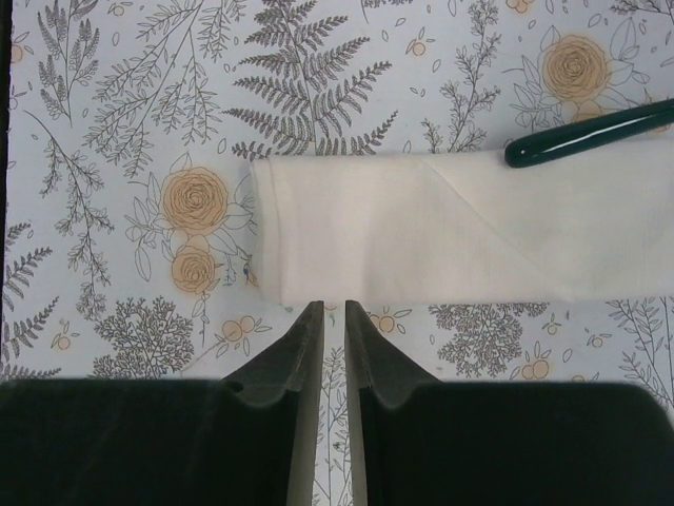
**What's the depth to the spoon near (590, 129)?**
Roughly 0.213m.

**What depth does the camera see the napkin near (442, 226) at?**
Roughly 0.225m.

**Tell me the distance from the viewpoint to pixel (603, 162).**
Roughly 0.227m.

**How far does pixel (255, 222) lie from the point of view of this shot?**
Roughly 0.244m.

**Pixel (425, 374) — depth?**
Roughly 0.082m.

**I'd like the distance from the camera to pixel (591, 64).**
Roughly 0.242m.

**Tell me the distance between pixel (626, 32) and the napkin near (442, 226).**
Roughly 0.163m.

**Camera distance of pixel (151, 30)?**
Roughly 0.242m.

